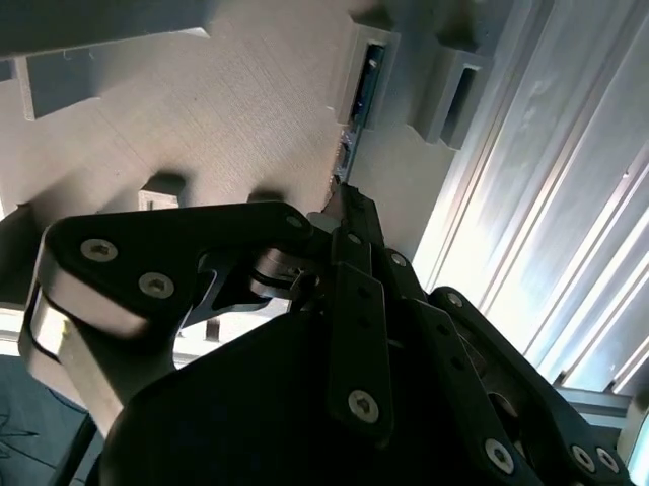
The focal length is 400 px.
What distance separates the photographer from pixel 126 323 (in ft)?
0.237

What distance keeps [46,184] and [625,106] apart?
0.270 meters

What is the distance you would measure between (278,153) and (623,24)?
152 mm

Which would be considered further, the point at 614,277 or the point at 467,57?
the point at 614,277

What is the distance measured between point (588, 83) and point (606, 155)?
38 millimetres

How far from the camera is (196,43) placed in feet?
0.520

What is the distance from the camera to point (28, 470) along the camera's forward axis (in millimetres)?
1833

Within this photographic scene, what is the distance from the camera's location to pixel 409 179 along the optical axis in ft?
0.627

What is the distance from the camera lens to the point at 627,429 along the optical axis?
0.883ft

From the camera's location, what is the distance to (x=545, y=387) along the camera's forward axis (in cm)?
9.7

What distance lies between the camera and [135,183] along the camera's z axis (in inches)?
7.46

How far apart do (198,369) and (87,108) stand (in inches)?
6.00

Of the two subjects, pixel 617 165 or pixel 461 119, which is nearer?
pixel 461 119

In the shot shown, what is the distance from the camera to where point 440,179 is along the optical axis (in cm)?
19.1

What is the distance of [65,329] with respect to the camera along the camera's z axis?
7.7 centimetres

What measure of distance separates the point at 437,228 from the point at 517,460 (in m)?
0.149

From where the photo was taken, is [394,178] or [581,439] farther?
[394,178]

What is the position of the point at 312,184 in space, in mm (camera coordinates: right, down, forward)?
(-5, -26, 191)

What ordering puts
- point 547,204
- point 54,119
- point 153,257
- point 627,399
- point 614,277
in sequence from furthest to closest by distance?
point 627,399, point 614,277, point 547,204, point 54,119, point 153,257

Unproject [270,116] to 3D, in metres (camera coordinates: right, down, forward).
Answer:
(-0.023, -0.053, 0.174)

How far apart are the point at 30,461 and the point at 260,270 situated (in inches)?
92.22

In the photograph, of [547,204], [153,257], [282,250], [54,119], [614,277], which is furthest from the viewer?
[614,277]

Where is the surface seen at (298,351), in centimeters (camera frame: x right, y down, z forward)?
(-0.5, 2.2, 7.9)
